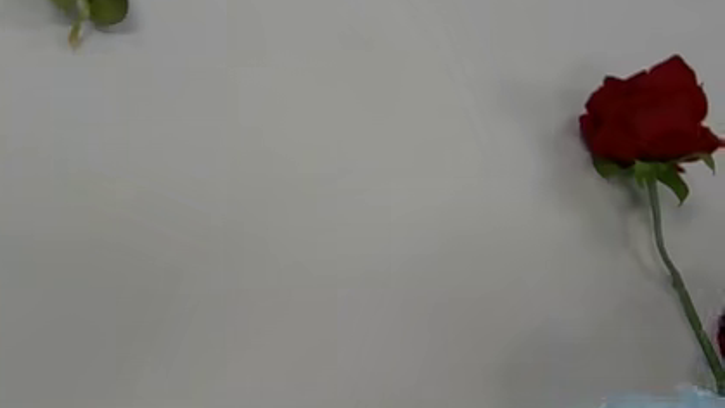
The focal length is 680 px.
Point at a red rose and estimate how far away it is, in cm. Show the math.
Location: (668, 109)
Edges: (632, 77), (659, 161)
Span in pixels = √((659 − 632)² + (161 − 77)²) = 88 px
Real span ≈ 5.8 cm
Depth = focal length × real span / span in pixels = 680 × 5.8 / 88 = 44.8 cm
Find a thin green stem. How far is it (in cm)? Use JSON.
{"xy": [677, 282], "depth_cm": 46.1}
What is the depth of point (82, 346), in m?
0.31
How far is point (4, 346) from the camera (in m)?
0.30
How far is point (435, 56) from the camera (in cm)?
46.8
